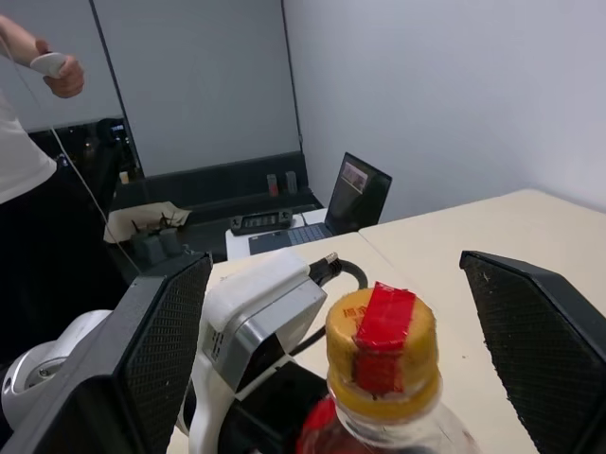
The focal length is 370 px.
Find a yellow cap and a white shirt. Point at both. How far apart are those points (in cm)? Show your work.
Yellow cap: at (358, 363), depth ≈ 8.6 cm
White shirt: at (26, 167), depth ≈ 82.4 cm
Difference in the image plane ≈ 64.5 cm
Depth difference = 82.4 - 8.6 = 73.8 cm
Straight-line distance = √(difference in the image plane² + depth difference²) = √(64.5² + 73.8²) = 98.0 cm
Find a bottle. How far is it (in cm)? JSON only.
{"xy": [382, 409], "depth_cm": 8.9}
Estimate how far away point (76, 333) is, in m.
0.271
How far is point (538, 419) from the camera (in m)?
0.073
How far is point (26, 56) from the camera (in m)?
0.884
